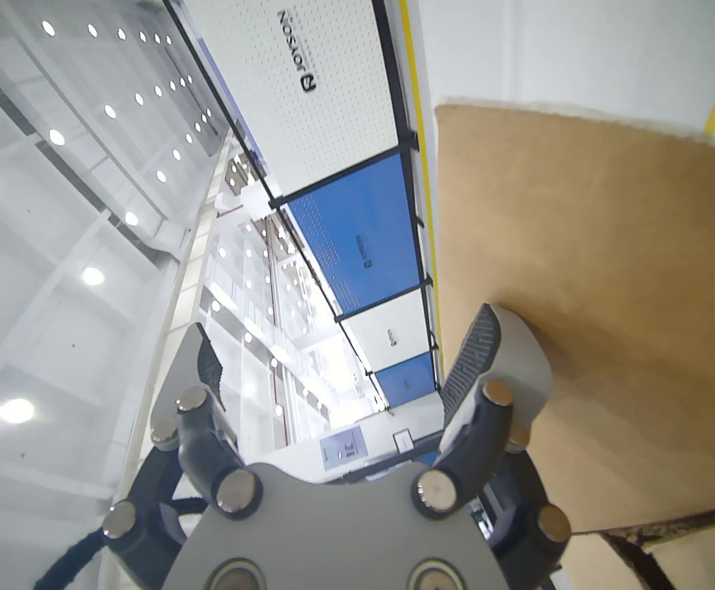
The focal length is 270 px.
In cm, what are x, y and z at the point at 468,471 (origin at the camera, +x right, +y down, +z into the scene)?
(2.8, 3.9, 6.0)

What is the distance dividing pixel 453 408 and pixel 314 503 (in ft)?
0.165

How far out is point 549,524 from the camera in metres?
0.059

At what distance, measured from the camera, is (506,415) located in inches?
2.69

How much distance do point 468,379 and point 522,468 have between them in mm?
27

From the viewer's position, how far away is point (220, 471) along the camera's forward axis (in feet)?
0.207

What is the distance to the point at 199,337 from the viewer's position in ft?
0.343

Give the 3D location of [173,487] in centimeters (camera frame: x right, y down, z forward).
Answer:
(-4.9, 5.3, 7.6)

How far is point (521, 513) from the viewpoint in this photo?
0.065 meters

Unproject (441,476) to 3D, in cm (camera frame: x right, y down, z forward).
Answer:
(2.0, 3.7, 5.7)

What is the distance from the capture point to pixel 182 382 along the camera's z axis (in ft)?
0.290

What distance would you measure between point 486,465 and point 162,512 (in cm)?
8.1

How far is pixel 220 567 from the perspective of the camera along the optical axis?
0.154 ft

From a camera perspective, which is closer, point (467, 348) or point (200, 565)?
point (200, 565)

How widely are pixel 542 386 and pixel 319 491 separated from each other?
66 mm

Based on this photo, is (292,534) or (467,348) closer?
(292,534)

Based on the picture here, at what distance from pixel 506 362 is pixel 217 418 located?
8.6cm

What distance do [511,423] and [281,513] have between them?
64mm

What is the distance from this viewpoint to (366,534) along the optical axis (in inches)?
2.05

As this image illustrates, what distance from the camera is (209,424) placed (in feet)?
0.243
